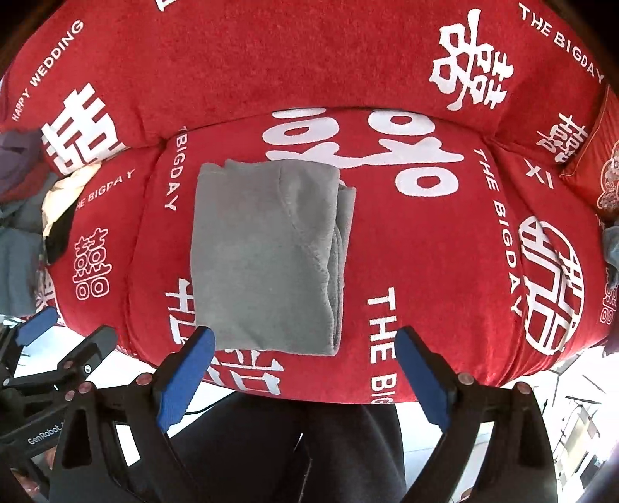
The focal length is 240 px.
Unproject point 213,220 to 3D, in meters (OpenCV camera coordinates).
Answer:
(-0.131, -0.063, 0.325)

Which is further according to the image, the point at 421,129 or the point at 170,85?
the point at 421,129

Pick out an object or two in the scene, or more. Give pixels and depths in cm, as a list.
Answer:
- grey garment [267, 255]: 30.2 cm

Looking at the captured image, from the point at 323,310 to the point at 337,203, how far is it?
0.498 feet

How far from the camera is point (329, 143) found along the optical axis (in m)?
0.380

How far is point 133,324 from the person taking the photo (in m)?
0.401

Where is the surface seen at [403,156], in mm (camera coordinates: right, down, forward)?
(171, -185, 357)

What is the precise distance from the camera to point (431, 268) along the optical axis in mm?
319

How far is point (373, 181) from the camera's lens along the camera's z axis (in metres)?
0.356

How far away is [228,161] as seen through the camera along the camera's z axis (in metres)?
0.373

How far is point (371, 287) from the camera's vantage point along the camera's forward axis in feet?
1.078

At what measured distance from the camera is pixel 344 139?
37.7 centimetres

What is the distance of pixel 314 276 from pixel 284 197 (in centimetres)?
11.5

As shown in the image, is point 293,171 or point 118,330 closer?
point 293,171

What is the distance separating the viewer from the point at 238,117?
1.318ft

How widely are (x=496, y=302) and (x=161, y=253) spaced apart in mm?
607

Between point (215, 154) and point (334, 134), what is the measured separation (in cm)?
23.3
